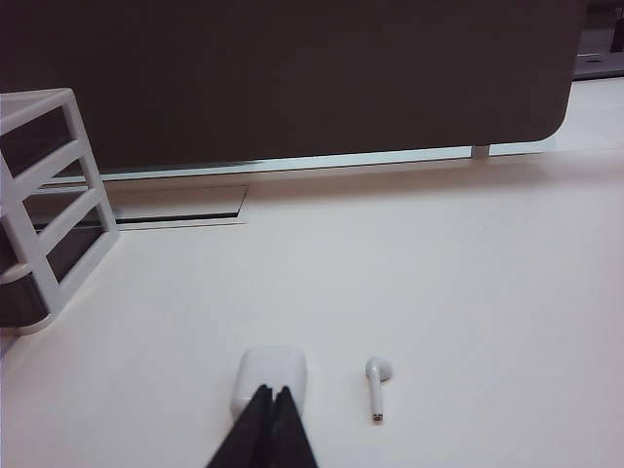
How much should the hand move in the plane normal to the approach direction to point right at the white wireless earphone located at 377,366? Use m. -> It's 0.046 meters to the right and 0.146 meters down in the gripper's frame.
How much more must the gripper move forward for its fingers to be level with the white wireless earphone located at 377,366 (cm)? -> Looks like 14.2 centimeters.
